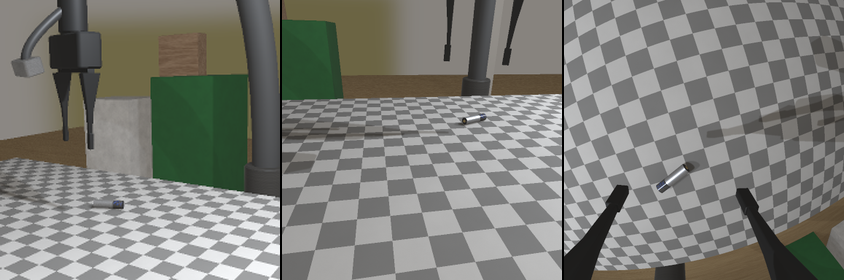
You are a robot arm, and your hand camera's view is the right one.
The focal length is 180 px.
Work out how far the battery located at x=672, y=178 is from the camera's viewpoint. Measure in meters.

~0.227 meters

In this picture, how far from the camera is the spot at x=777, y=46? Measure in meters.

~0.209 meters

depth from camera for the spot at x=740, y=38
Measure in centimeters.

~20.1 centimeters

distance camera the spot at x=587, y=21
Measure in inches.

~6.5 inches

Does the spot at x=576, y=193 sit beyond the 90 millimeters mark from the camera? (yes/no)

Yes

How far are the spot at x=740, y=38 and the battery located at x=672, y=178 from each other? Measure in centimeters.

~20.6 centimeters

